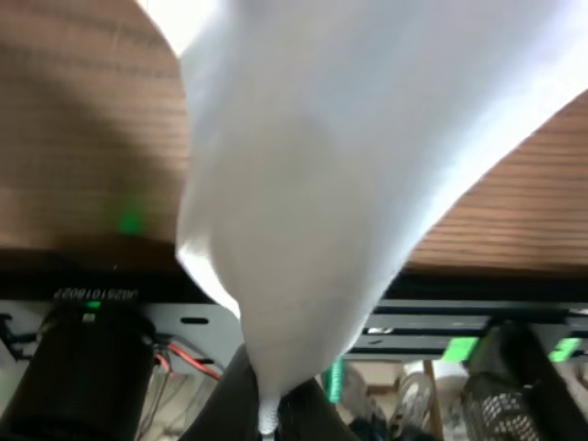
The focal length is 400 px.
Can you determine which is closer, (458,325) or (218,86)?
(218,86)

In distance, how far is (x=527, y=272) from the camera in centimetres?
24.2

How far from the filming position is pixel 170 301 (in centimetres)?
20.9

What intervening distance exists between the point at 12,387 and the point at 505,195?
28.1cm

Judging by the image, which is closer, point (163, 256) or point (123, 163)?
point (123, 163)

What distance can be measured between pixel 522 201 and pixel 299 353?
0.173 m

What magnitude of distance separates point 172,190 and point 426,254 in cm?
14.4

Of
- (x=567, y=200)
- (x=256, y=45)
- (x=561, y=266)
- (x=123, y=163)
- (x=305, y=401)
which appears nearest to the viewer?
(x=305, y=401)

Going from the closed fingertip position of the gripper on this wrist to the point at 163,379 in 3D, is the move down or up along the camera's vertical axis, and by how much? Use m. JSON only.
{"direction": "down", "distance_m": 0.055}

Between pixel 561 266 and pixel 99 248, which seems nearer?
pixel 99 248

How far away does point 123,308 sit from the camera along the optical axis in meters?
0.208

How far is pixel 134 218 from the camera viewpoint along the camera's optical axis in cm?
20.7

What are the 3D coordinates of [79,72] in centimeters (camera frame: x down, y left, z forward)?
(-6.1, 8.9, 15.9)

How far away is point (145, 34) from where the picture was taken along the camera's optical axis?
151mm

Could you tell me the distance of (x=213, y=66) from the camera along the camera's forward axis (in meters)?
0.151

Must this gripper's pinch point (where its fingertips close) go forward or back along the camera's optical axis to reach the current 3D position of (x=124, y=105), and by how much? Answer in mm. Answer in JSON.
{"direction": "forward", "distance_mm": 73}

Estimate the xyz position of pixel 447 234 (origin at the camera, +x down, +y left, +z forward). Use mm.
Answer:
(8, -83, 221)

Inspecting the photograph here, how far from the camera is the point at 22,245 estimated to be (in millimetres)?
216

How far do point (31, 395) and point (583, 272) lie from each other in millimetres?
312

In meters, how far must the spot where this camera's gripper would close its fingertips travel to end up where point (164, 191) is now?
0.127

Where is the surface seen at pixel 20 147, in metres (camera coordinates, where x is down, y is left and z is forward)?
(-0.034, 0.129, 0.178)

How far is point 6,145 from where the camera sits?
0.177 metres

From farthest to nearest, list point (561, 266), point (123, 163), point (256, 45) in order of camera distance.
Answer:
point (561, 266) > point (123, 163) > point (256, 45)

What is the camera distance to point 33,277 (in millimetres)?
222

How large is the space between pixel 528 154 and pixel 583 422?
0.428 ft

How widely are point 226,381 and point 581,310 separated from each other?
24.1 cm

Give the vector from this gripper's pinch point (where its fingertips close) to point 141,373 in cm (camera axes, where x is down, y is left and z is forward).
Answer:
(4.9, 7.5, 11.5)
